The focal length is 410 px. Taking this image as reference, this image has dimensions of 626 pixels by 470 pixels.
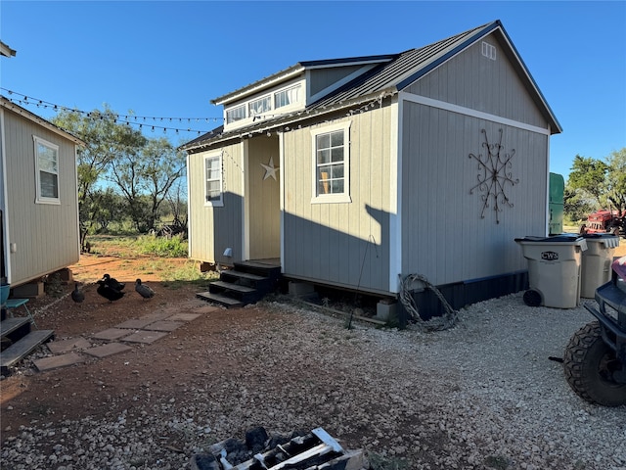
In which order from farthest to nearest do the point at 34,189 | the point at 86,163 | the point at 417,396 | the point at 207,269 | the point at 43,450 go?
1. the point at 86,163
2. the point at 207,269
3. the point at 34,189
4. the point at 417,396
5. the point at 43,450

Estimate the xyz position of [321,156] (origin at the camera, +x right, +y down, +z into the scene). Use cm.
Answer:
(13, -128, 662)

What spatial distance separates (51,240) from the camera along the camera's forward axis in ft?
25.6

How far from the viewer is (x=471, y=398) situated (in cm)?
336

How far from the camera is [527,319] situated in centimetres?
582

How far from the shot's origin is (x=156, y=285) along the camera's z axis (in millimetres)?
8531

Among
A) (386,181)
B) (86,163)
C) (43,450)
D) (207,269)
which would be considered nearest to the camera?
(43,450)

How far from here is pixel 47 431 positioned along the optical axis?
9.11 feet

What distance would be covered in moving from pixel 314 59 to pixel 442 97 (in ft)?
8.30

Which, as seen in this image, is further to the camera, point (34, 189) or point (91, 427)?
point (34, 189)

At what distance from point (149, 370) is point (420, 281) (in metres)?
3.70

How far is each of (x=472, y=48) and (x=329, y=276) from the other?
430cm

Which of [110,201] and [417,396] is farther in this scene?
[110,201]

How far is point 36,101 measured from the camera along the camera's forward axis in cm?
900

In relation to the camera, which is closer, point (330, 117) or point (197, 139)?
point (330, 117)

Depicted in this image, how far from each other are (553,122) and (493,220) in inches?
112

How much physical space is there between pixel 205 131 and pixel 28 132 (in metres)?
5.08

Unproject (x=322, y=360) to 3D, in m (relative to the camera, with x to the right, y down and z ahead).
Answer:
(0.10, 1.30, 4.23)

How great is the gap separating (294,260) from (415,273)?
2245 millimetres

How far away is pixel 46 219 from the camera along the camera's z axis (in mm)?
7594

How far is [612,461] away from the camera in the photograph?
98.3 inches

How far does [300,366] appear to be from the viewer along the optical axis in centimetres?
405

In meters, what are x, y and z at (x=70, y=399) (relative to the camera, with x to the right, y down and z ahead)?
(-1.95, 1.32, 3.28)
